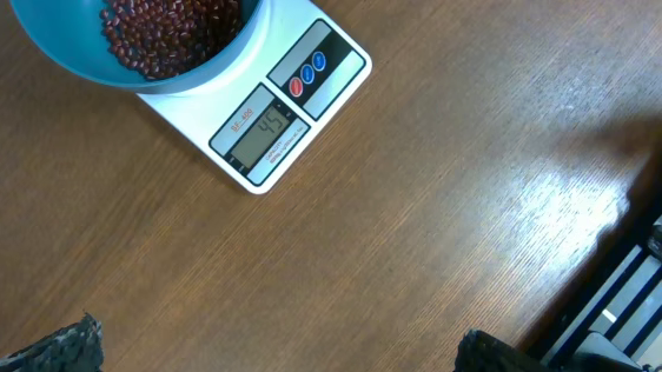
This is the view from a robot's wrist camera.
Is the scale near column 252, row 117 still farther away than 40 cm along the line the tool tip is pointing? no
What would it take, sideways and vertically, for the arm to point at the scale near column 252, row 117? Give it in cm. left 2.7 cm, then up 0.4 cm
